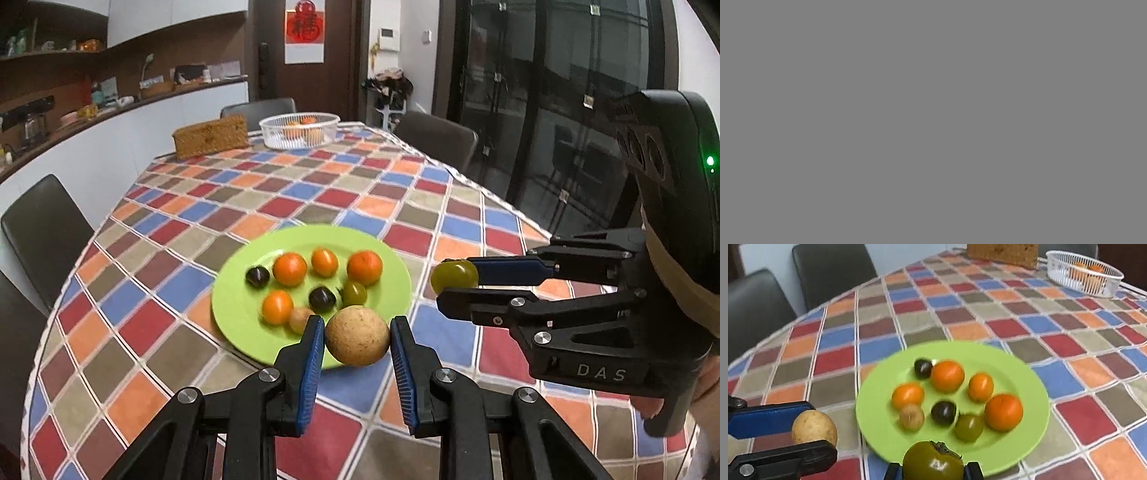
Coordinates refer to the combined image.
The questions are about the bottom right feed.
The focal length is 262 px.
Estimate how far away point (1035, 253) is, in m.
0.732
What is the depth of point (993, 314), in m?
0.489
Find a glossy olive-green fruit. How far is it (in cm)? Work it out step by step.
Pixel: (934, 474)
Edge pixels: (902, 469), (964, 469)
Size in the image = 964 − 902 = 62 px
Actual size ≈ 2.8 cm
Depth = focal length × actual size / size in the image = 262 × 2.8 / 62 = 11.8 cm
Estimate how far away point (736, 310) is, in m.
0.656
